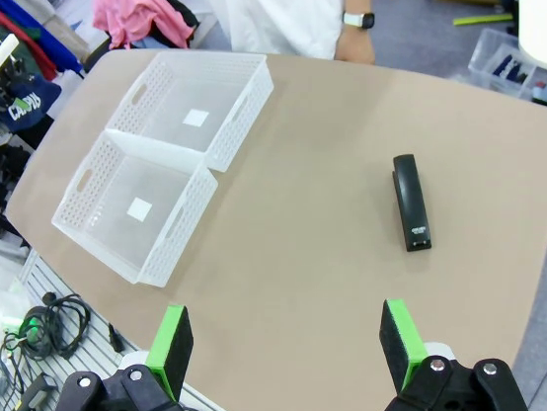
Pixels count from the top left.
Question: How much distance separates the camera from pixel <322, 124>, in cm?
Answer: Estimated at 56.7 cm.

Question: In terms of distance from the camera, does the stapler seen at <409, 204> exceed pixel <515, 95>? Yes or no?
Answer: no

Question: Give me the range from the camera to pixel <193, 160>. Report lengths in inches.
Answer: It's roughly 21.8 in from the lens.

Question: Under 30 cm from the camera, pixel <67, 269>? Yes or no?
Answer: no

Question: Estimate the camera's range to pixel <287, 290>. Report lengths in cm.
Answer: Somewhere near 47.2 cm.

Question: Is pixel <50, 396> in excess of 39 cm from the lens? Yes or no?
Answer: yes

